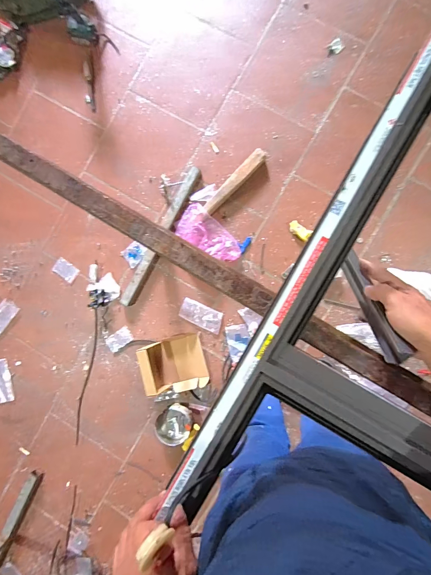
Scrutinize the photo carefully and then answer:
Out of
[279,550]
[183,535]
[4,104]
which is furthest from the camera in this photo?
[4,104]

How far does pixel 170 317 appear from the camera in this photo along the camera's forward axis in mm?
1297

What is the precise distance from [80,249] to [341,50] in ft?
4.465

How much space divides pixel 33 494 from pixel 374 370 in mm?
1572

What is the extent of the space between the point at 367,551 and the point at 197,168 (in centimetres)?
126.5

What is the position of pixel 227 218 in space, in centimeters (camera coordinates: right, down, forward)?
(5.0, -28.9, 127.8)

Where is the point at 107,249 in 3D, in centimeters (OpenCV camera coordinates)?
(-47.2, -16.8, 133.4)

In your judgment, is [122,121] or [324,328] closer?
[324,328]

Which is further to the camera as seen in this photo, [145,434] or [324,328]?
[145,434]

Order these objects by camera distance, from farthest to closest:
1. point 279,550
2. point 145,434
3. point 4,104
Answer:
point 4,104 → point 145,434 → point 279,550

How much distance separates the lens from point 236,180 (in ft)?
4.039

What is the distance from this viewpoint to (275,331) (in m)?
0.372

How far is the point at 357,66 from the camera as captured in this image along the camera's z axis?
1227mm

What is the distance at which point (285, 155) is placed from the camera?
125.0 cm

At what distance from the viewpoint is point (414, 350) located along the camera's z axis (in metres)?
0.397

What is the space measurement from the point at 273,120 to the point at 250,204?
35.6 cm

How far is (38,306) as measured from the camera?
1379mm

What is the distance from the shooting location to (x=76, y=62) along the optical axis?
137.0 cm

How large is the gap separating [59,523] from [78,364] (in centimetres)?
67.4

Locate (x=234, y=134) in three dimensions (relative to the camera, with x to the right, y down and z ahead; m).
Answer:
(0.079, -0.638, 1.276)

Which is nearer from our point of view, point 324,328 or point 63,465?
point 324,328

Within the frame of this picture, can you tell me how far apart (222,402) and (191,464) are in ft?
0.281

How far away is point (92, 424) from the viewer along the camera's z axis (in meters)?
1.314
